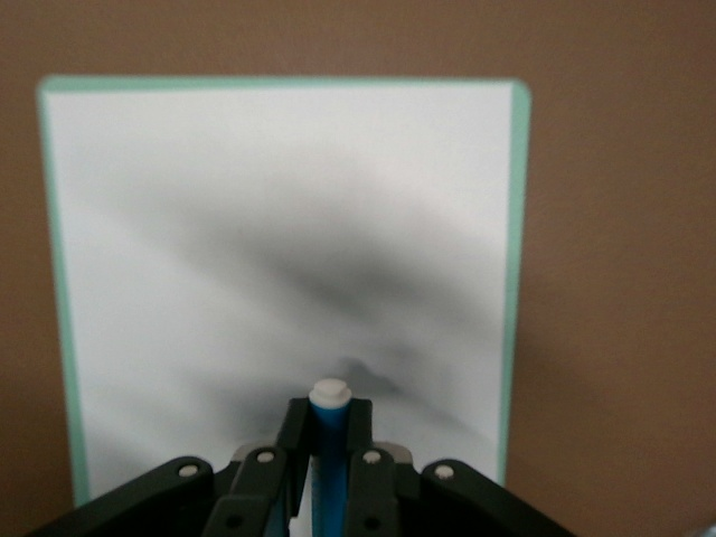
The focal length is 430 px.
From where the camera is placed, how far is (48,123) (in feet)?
0.651

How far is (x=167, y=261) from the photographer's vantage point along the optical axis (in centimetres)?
20.6

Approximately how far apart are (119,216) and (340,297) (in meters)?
0.112

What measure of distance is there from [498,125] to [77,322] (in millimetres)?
222

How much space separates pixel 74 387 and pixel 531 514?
0.219 metres

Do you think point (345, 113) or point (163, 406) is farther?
point (163, 406)

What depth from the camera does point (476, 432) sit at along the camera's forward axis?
0.215 metres

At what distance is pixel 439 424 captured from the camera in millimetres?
214

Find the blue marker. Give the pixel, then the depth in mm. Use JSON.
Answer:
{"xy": [327, 454], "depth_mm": 146}

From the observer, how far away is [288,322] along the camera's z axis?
0.209m

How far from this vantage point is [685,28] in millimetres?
188

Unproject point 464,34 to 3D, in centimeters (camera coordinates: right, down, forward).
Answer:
(4.6, -10.5, 19.0)

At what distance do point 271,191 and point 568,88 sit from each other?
0.142 metres

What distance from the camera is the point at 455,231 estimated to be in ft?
0.659

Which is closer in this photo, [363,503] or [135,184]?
[363,503]

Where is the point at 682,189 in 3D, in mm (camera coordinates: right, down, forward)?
(148, -37, 198)

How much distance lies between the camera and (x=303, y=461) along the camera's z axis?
13.9 cm

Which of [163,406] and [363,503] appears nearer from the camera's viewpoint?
[363,503]
